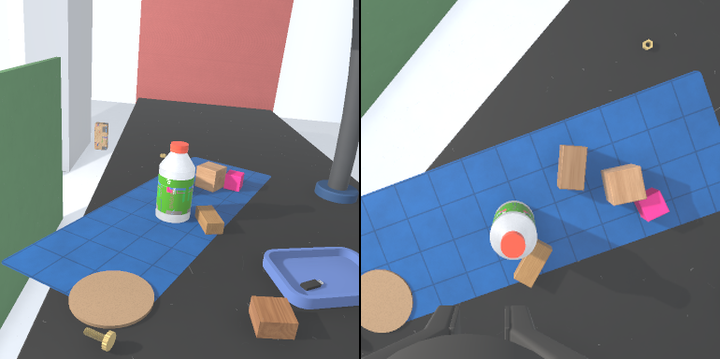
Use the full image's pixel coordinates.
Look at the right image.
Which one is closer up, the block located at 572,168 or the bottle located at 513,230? bottle
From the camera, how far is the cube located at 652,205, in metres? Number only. 0.56
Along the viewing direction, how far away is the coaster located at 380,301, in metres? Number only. 0.59
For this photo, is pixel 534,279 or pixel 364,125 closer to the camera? pixel 534,279
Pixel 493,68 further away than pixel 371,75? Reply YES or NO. YES
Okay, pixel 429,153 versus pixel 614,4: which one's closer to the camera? pixel 614,4
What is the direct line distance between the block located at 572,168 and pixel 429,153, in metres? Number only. 0.80
